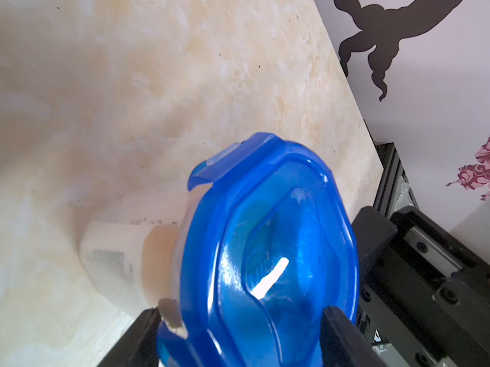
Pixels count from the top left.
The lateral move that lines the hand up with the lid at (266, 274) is 1 cm to the right.
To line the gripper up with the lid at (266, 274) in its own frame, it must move 1 cm up.
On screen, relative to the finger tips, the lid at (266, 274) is higher.
